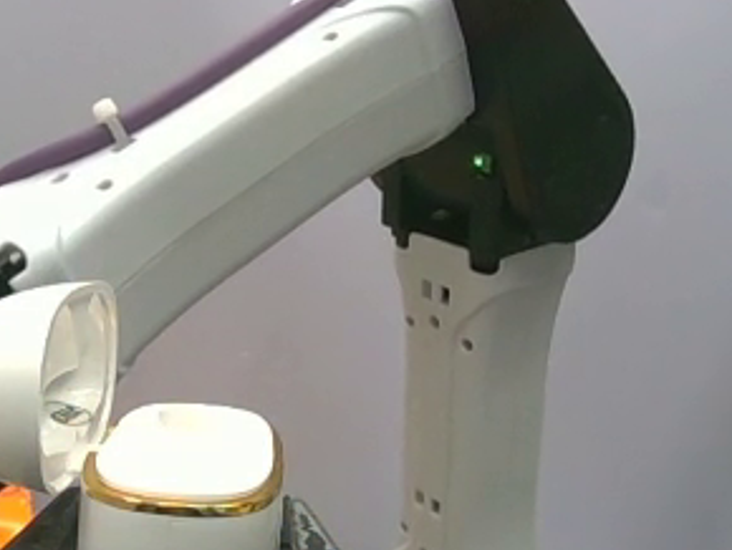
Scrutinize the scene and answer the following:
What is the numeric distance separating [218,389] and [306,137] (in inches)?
20.67

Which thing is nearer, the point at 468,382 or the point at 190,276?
the point at 190,276

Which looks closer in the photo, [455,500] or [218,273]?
[218,273]

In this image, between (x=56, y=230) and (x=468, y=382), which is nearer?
(x=56, y=230)

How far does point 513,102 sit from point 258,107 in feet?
0.32

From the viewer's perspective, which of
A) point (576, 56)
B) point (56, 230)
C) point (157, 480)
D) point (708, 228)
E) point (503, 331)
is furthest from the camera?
point (708, 228)

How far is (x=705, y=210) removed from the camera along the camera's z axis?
0.77m

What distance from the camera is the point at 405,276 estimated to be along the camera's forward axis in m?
0.43

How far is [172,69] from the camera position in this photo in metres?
0.80

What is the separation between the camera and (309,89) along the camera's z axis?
1.048 feet

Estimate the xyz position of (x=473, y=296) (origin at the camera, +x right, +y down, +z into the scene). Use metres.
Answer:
(0.043, 0.010, 0.414)

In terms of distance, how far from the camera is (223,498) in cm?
10.2

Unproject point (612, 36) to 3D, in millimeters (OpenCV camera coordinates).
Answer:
(177, -172, 763)

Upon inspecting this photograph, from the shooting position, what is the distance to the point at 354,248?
79.6 centimetres

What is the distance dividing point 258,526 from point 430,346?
336 millimetres

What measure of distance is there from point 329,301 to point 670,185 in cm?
27.0

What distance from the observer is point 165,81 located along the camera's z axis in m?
0.80

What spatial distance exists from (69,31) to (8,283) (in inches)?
23.62

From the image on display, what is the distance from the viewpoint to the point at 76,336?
0.440 feet

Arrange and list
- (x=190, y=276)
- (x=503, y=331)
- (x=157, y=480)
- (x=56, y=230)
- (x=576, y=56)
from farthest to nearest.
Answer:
(x=503, y=331), (x=576, y=56), (x=190, y=276), (x=56, y=230), (x=157, y=480)

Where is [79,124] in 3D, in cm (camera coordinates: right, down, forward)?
(-23.9, -12.5, 81.0)

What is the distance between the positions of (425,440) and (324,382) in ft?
1.18

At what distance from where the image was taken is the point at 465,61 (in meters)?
0.35
